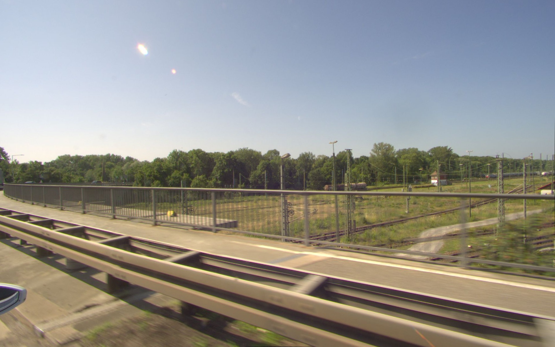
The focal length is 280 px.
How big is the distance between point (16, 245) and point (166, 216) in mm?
3900

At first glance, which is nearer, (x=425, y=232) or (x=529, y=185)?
(x=529, y=185)

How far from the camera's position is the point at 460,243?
36732 mm

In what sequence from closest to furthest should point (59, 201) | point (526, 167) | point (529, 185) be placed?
point (59, 201) → point (526, 167) → point (529, 185)

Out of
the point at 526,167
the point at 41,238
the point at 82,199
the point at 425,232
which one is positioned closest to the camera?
the point at 41,238

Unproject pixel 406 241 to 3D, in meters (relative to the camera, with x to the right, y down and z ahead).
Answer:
(17.76, 8.28, 39.18)

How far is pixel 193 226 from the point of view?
23.9 ft

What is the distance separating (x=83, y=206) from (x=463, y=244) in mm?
40629

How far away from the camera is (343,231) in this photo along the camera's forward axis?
4739 centimetres

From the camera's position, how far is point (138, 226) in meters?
7.36

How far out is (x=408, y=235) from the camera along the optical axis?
41.0 m

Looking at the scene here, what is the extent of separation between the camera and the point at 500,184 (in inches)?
1553

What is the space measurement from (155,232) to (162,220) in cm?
86

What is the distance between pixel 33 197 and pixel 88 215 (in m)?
8.32

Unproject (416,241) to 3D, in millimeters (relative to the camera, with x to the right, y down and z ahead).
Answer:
(19068, 8205, 38879)

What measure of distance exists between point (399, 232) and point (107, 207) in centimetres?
4210

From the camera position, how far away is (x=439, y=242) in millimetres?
37931

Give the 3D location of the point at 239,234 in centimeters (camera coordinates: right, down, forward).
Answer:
(-594, 825, 4389)

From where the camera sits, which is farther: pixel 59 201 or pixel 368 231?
pixel 368 231

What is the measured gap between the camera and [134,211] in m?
8.35

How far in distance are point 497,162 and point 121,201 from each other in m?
47.3

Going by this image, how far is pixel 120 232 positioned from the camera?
6.69 m
